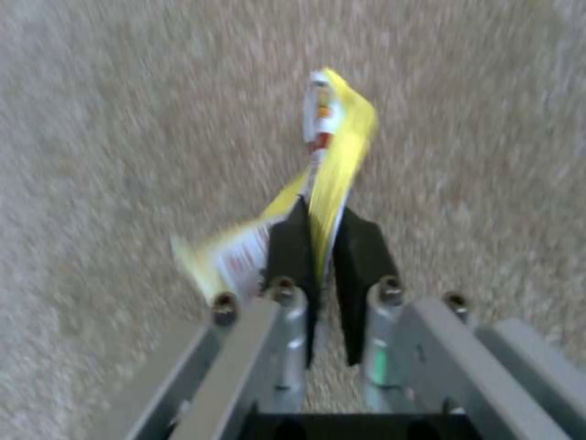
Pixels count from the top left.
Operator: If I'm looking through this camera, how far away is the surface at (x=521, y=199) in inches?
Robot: 4.4 inches.
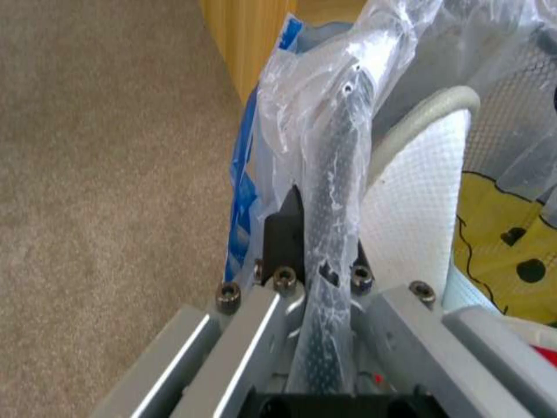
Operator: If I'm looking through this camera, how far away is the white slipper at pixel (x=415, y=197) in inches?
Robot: 6.3 inches.
